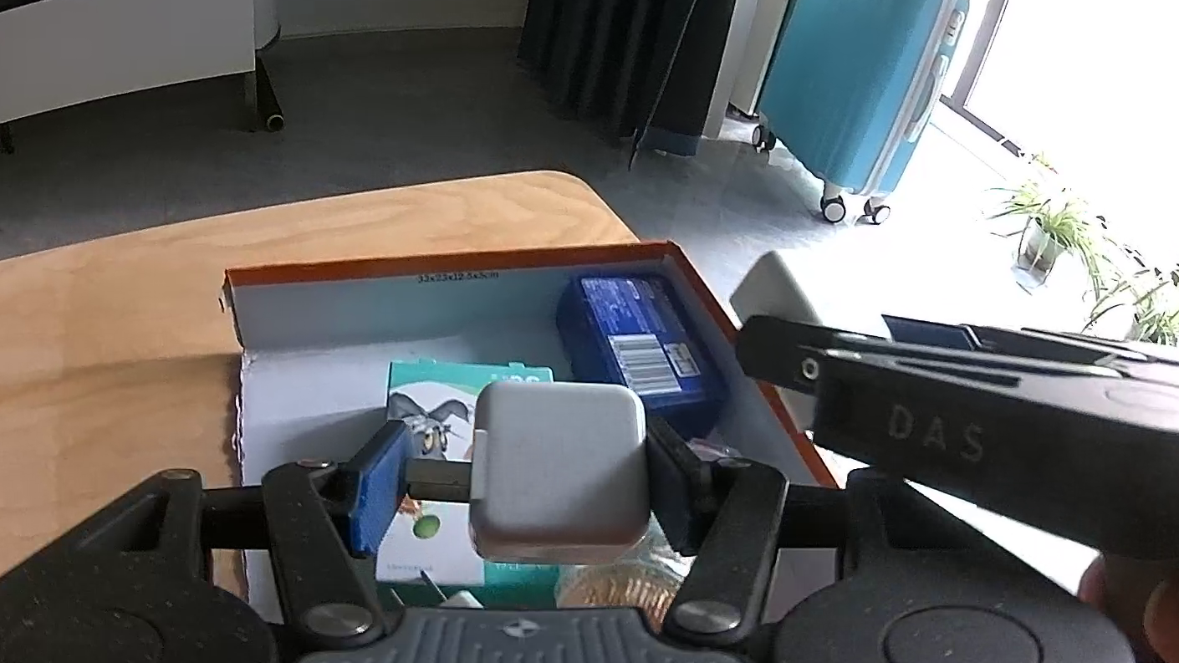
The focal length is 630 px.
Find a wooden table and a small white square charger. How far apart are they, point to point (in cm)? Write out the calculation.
Wooden table: pixel (28, 389), depth ≈ 22.9 cm
Small white square charger: pixel (562, 472), depth ≈ 12.2 cm
Difference across the image ≈ 25.0 cm
Depth difference = 22.9 - 12.2 = 10.7 cm
Total distance = √(difference across the image² + depth difference²) = √(25.0² + 10.7²) = 27.2 cm
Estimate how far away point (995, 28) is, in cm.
172.7
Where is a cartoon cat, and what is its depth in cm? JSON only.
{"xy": [437, 414], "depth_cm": 22.8}
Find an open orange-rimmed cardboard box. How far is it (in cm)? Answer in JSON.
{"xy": [444, 266], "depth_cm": 27.9}
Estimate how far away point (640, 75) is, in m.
1.176
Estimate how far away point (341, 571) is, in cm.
6.9
